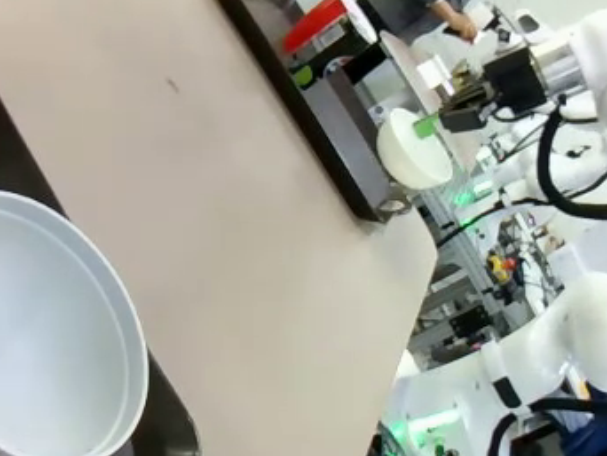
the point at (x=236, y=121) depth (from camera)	64 cm
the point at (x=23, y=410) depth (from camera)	24 cm
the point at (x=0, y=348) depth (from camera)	25 cm
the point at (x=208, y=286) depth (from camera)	44 cm
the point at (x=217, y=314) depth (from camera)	43 cm
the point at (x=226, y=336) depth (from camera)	42 cm
